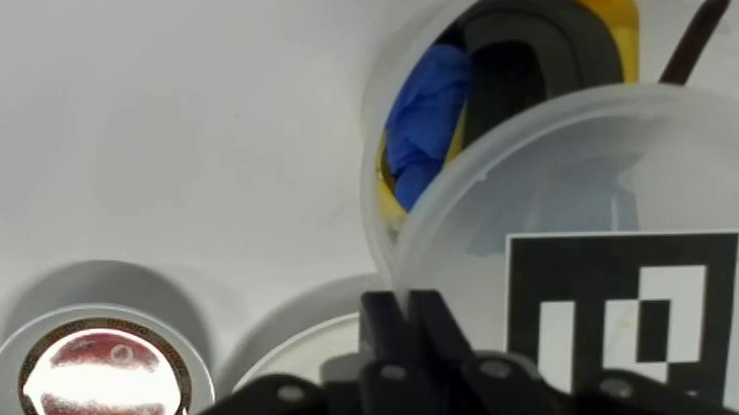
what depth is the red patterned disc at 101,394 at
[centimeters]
Roughly 28 cm from the viewpoint.
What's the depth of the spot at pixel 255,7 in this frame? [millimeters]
Roughly 247 mm from the viewpoint.
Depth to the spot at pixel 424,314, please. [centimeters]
16 cm, roughly.
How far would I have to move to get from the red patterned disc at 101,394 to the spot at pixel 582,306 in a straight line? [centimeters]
Roughly 19 cm in a straight line.
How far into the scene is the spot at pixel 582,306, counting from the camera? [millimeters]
About 185 mm.
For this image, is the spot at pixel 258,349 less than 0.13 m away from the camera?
nope
